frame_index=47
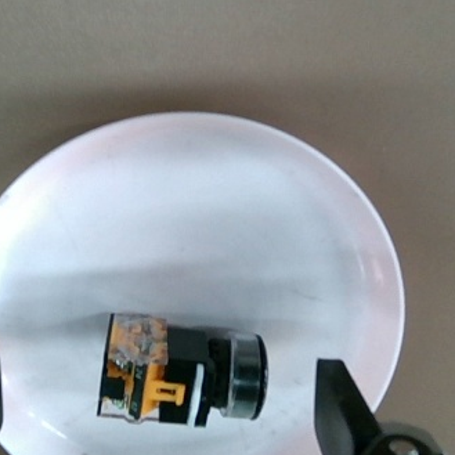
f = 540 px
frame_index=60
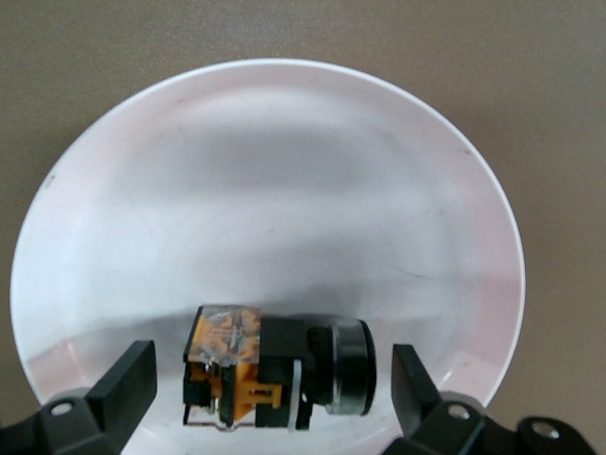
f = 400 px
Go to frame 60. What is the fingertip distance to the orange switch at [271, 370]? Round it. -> 3 cm
